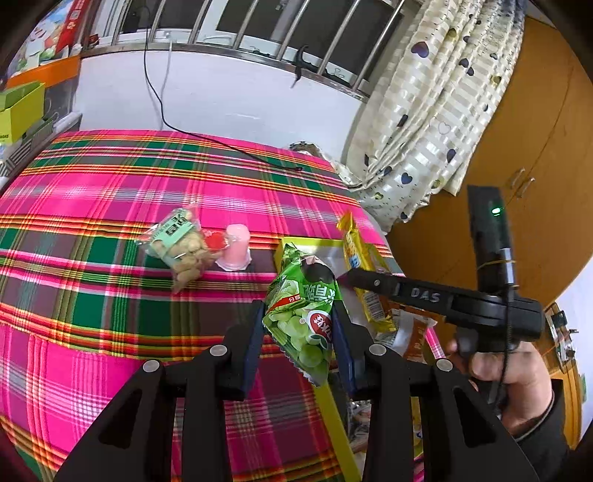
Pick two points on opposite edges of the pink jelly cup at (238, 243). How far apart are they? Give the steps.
Physical size ≈ 5.5 cm
Opposite edges: (229, 271), (245, 225)
Size in pixels = √((245 - 229)² + (271 - 225)²) = 49 px
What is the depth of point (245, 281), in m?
0.246
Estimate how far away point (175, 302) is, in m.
0.196
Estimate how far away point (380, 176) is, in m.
0.772
